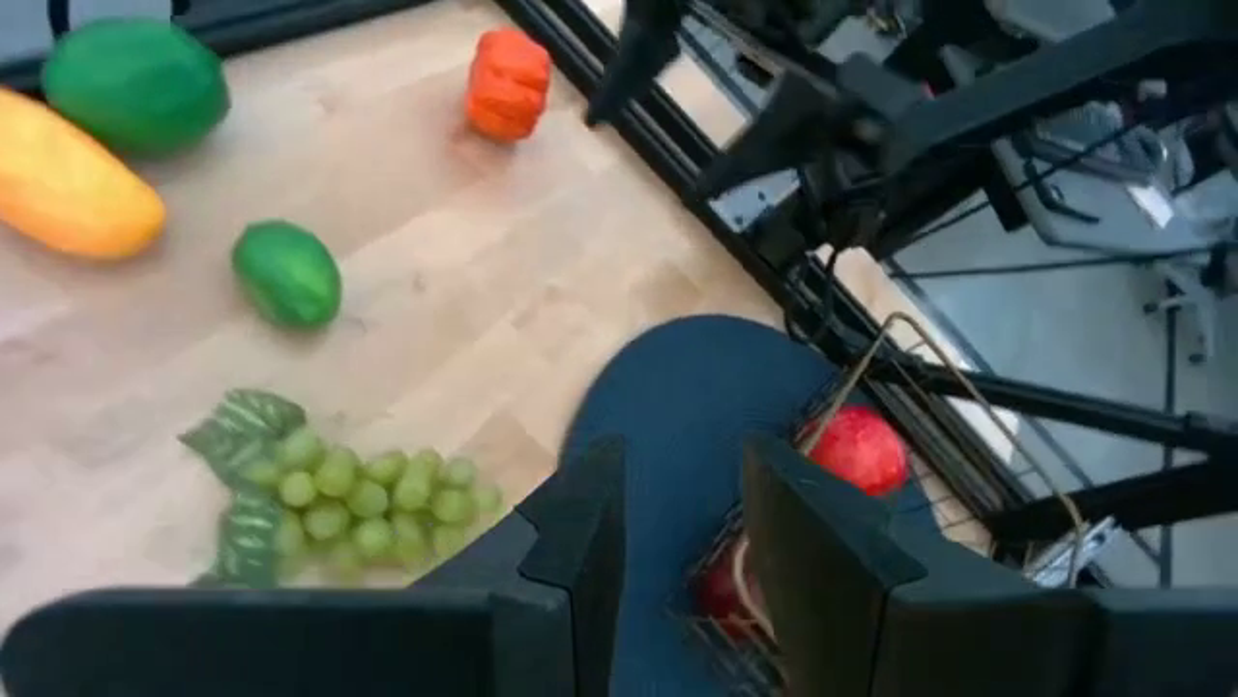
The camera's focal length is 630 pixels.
quick one: x, y, z of the red apple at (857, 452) from the camera in cm? axes x right, y down, z forward.
Answer: 17.2, 7.2, 46.0
